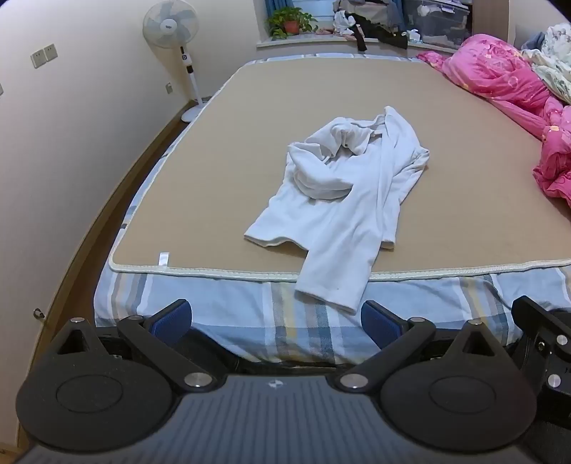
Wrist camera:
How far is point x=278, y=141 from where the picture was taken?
Estimated at 664 mm.
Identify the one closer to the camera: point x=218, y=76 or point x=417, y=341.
Should be point x=417, y=341.
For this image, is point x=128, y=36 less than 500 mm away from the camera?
No.
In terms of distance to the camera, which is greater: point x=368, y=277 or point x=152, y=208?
Point x=152, y=208 is more distant.
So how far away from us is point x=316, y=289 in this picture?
Maybe 368 mm.
